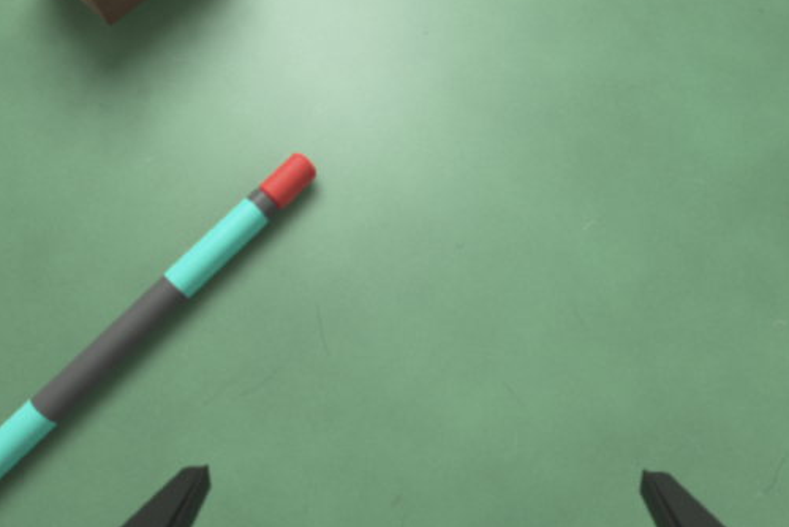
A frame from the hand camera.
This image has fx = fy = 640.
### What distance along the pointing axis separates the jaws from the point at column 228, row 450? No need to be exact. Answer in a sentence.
In the pointing direction, the distance still to close between the jaws and the point at column 228, row 450 is 2 centimeters.

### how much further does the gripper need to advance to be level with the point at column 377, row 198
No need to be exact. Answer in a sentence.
The fingertips would come level with the point at column 377, row 198 after a forward move of 6 centimeters.

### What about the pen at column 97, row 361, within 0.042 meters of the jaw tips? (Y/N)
N

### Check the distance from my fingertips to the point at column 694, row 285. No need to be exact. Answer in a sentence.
The gap from the gripper tips to the point at column 694, row 285 is around 9 centimeters.

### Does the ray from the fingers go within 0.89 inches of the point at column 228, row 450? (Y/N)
N

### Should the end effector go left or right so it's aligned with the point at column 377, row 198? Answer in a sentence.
To reach the point at column 377, row 198, the hand has to go left.

